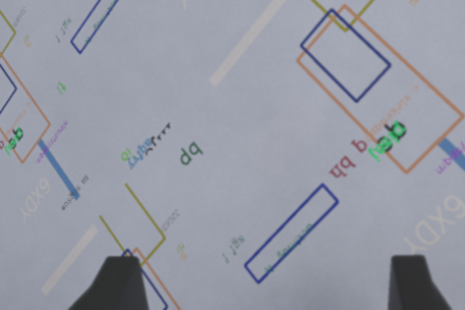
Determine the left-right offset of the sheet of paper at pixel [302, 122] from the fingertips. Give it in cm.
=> right: 0.7 centimetres
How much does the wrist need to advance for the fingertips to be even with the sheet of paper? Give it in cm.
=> roughly 3.5 centimetres
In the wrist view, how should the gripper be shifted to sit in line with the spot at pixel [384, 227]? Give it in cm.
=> right: 2.5 centimetres and up: 0.4 centimetres
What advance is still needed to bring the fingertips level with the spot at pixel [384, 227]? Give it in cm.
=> roughly 1.7 centimetres
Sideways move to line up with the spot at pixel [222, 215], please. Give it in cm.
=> left: 1.4 centimetres
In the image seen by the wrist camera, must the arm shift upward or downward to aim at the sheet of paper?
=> up
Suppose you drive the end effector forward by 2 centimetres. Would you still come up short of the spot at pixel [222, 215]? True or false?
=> true
